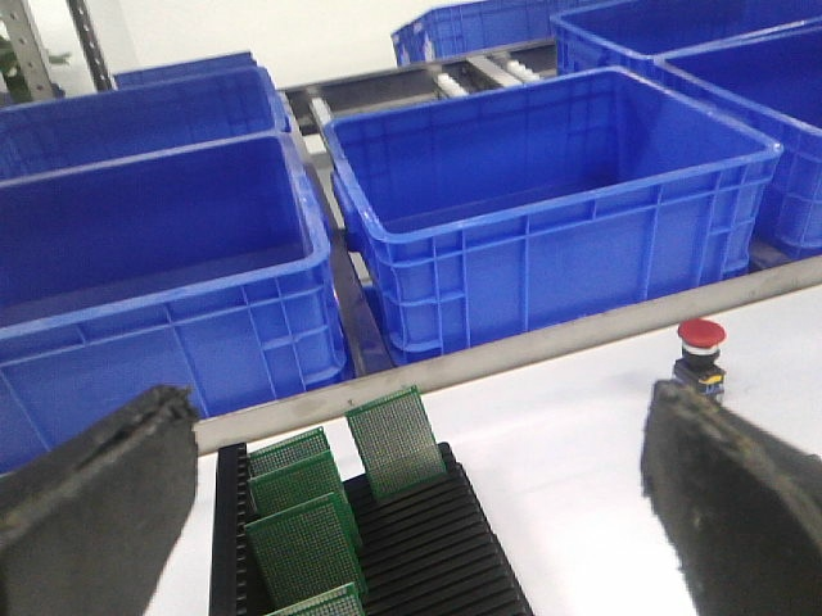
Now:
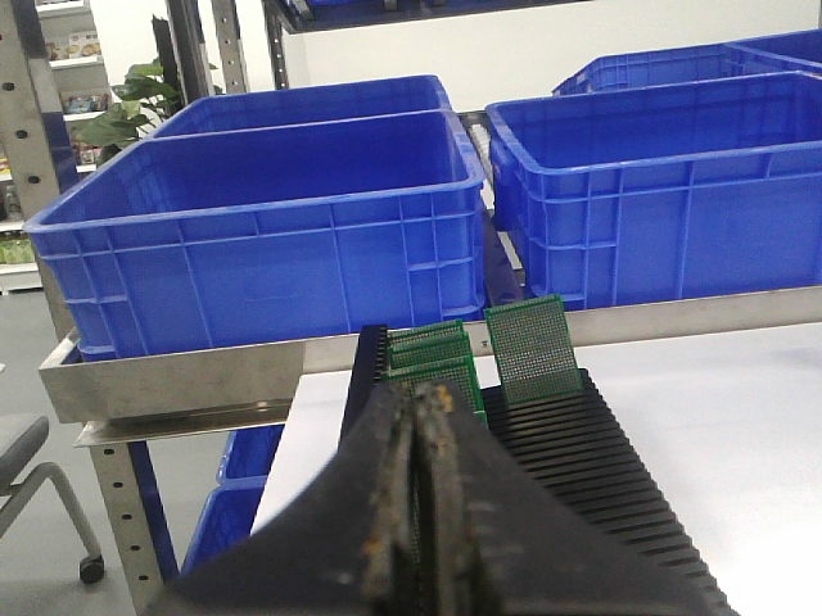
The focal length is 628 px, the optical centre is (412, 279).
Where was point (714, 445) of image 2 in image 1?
[566, 505]
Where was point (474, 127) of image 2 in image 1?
[316, 103]
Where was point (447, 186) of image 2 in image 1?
[292, 267]
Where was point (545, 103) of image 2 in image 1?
[383, 118]
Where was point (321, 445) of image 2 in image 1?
[193, 568]
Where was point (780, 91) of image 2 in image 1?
[601, 88]
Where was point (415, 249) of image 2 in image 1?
[266, 327]
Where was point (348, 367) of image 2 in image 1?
[212, 448]
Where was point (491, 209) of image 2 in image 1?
[341, 227]
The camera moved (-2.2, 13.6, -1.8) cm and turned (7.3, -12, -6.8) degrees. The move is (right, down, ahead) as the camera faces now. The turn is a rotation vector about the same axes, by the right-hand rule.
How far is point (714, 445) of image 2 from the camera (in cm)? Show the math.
Same point in image 1: (566, 505)
Lens distortion: small
Without the rotation = (566, 505) rotated by (-7.3, 12, 6.8) degrees = (692, 650)
Parallax in y = 650 − 445 = 205 px
Pixels from centre = 650 − 279 = 371 px
Depth = (focal length × move down − pixels from centre × move ahead) ÷ parallax = (628 × 13.6 − 371 × (-1.8)) ÷ 205 = (8540.8 − (-667.8)) ÷ 205 = 9208.6 ÷ 205 = 44.9 cm
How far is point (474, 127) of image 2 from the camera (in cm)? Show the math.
Same point in image 1: (316, 103)
Lens distortion: small
Without the rotation = (316, 103) rotated by (-7.3, 12, 6.8) degrees = (465, 186)
Parallax in y = 186 − 127 = 59 px
Pixels from centre = 186 − 279 = -93 px
Depth = (focal length × move down − pixels from centre × move ahead) ÷ parallax = (628 × 13.6 − (-93) × (-1.8)) ÷ 59 = (8540.8 − 167.4) ÷ 59 = 8373.4 ÷ 59 = 141.9 cm
